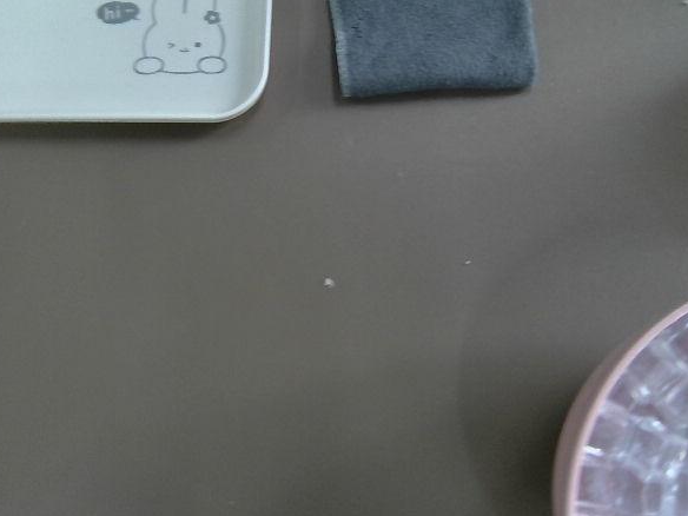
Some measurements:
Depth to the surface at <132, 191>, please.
Approximately 341 millimeters
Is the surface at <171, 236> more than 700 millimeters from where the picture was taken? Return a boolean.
False
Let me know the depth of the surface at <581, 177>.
Approximately 332 millimeters
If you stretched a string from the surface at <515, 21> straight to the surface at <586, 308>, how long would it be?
Approximately 180 millimeters
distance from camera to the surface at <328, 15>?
Approximately 353 millimeters
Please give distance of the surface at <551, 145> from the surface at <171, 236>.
Approximately 242 millimeters
